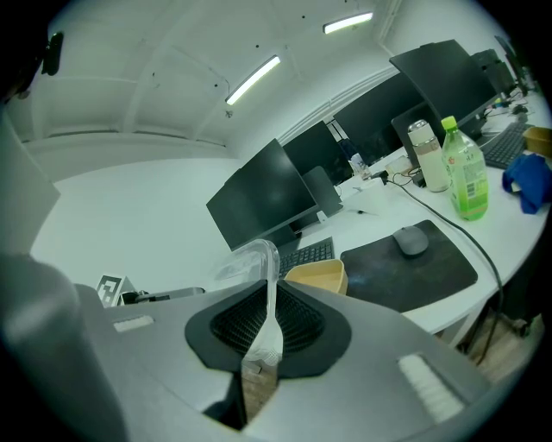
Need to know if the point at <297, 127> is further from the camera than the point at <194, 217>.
Yes.

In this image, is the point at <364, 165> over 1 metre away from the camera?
No.

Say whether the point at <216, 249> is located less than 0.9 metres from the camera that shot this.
No.

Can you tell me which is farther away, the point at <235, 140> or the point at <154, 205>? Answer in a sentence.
The point at <235, 140> is further away.

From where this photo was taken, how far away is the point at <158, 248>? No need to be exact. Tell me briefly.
1.2 metres or so.

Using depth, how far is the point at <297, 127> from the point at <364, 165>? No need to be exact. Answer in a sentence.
It's about 2.4 metres.

